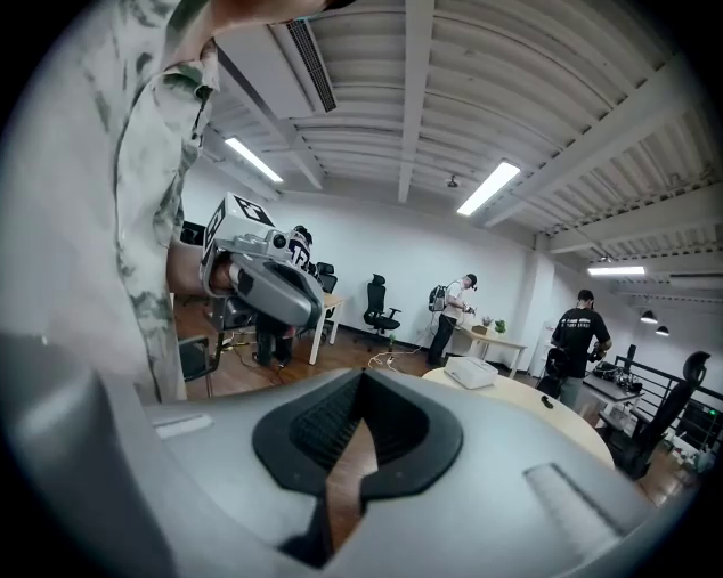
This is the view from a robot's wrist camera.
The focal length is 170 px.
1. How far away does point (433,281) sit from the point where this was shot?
Its depth is about 301.0 cm.
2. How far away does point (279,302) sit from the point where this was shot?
Its depth is about 12.0 cm.
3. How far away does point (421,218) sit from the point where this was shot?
Its depth is about 298.9 cm.
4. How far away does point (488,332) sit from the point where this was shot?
Its depth is about 222.3 cm.
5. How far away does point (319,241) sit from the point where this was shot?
Its depth is about 334.2 cm.
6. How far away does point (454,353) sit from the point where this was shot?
Its depth is about 295.1 cm.
